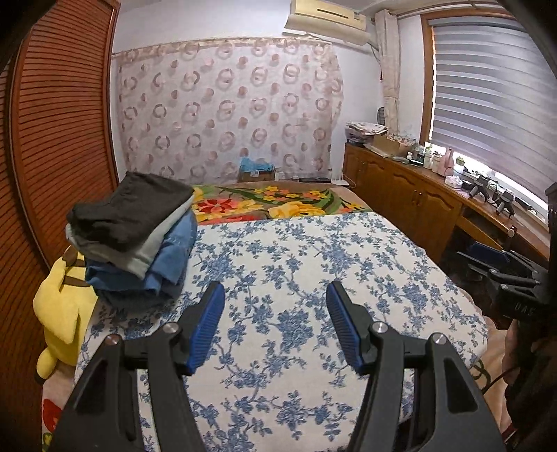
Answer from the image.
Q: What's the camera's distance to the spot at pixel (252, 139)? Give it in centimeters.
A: Its depth is about 196.8 cm.
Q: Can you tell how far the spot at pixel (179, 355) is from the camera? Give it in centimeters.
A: The depth is 6.2 cm.
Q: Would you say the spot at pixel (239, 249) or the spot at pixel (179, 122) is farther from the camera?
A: That's the spot at pixel (179, 122).
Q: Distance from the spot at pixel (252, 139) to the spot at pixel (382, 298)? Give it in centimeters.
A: approx 198.5 cm
